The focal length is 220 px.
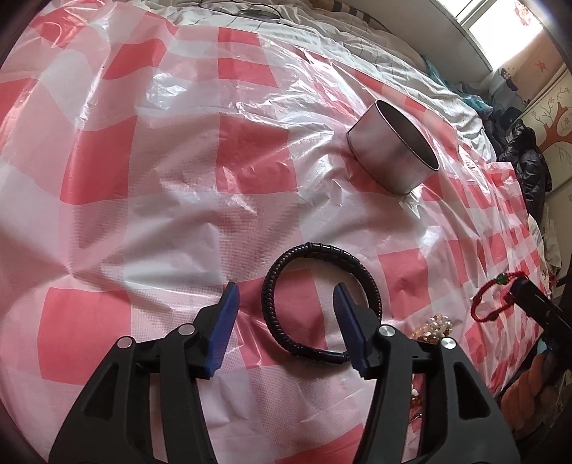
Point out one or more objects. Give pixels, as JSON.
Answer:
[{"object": "black bracelet", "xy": [322, 296]}]

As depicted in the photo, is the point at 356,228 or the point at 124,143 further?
the point at 356,228

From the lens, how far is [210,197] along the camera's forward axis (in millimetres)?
123

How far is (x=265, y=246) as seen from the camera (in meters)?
0.13

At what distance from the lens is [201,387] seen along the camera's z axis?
0.252ft

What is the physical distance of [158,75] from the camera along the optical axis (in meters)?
0.12

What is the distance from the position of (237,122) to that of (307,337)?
0.15 m

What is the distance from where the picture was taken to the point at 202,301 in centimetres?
10.5

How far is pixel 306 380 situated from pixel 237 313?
5.4 centimetres

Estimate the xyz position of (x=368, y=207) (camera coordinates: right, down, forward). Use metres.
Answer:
(0.069, -0.021, 0.173)

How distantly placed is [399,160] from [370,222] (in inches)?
2.62

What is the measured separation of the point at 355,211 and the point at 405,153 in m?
0.07

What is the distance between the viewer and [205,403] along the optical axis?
7.3 cm

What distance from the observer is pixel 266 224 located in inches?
5.34

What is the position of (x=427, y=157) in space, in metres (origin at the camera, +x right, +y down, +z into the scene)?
(0.166, -0.087, 0.207)

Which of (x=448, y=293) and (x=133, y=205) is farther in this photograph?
(x=448, y=293)

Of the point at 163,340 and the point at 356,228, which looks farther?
the point at 356,228

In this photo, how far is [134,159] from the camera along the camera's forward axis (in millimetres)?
104
